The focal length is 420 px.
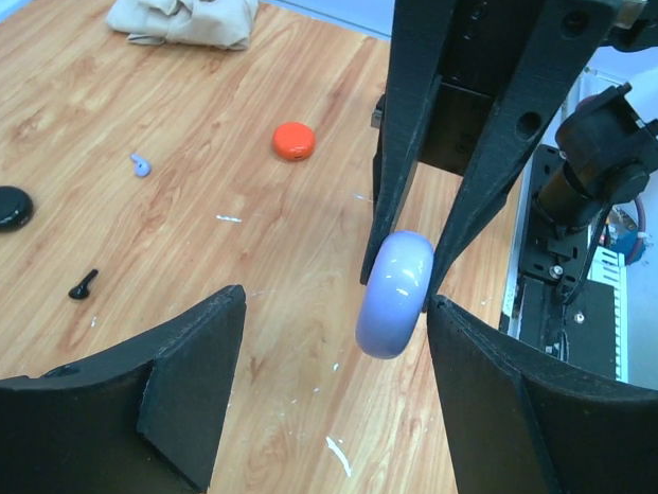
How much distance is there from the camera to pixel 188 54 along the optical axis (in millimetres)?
554

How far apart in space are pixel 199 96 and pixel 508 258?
0.415 meters

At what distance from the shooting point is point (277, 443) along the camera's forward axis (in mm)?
334

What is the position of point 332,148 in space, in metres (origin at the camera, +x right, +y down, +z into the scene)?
(0.004, -0.117, 0.497)

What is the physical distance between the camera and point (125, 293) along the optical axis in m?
0.383

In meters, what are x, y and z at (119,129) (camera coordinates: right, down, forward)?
(-0.243, -0.135, 0.479)

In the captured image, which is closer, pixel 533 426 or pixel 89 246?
pixel 533 426

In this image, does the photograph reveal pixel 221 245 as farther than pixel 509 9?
Yes

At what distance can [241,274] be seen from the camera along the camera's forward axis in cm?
40.4

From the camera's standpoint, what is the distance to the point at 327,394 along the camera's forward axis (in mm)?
356

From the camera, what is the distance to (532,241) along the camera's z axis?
1.479ft

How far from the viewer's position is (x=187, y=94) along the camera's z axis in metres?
0.517

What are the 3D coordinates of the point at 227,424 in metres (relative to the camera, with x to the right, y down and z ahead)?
(-0.083, 0.145, 0.337)

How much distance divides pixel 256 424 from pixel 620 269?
418mm

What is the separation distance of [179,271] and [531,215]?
0.384m

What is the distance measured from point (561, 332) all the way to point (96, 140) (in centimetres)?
53.7

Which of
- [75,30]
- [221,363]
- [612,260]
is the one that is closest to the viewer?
[221,363]

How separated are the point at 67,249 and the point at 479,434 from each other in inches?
16.58

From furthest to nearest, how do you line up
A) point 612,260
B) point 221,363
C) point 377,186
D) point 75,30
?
point 75,30 > point 612,260 > point 377,186 > point 221,363

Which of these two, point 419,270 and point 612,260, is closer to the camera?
point 419,270

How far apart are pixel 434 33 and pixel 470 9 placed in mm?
18

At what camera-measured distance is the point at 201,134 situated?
1.601 feet

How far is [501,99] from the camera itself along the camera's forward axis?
0.476ft
